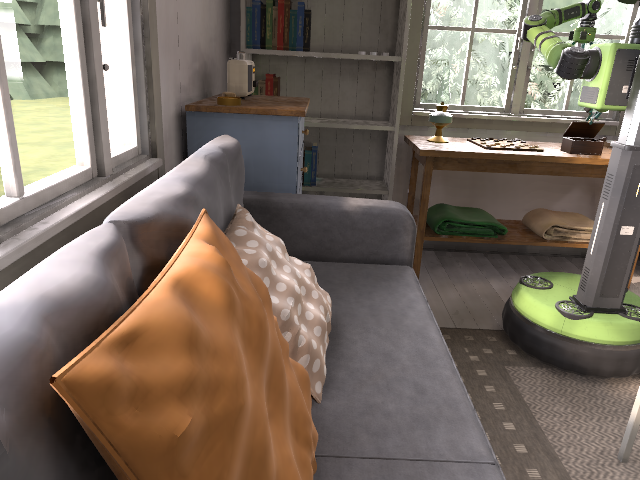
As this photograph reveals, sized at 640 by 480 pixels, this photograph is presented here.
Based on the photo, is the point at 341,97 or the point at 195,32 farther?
the point at 341,97

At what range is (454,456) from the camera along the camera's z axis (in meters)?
0.904

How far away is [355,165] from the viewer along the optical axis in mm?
2980

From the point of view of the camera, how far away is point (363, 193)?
3038 millimetres

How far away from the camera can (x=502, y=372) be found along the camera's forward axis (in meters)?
1.929

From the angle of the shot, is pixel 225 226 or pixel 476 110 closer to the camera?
pixel 225 226

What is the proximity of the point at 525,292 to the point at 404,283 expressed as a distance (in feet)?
2.488

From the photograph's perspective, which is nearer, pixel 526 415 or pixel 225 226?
pixel 225 226

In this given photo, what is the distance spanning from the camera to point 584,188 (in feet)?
10.044

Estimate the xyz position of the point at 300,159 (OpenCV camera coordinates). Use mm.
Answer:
(-81, -335, 2084)

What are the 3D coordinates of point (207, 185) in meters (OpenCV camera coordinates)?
(-0.246, -0.119, 1.097)

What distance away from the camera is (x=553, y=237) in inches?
106.08

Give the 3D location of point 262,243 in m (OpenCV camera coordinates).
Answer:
(-0.130, 0.008, 1.135)

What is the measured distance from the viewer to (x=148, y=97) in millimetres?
1491

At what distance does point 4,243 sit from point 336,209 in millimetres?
1066

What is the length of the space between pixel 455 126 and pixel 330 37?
2.877 ft

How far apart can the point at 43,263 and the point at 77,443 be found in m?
0.232

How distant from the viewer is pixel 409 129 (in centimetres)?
294.6

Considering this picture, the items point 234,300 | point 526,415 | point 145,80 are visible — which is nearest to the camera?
point 234,300

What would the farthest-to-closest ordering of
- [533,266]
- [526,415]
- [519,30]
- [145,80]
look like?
1. [533,266]
2. [519,30]
3. [526,415]
4. [145,80]

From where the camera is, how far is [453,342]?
2.122m

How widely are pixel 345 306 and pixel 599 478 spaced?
0.887 m

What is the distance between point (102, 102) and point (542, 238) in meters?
2.332
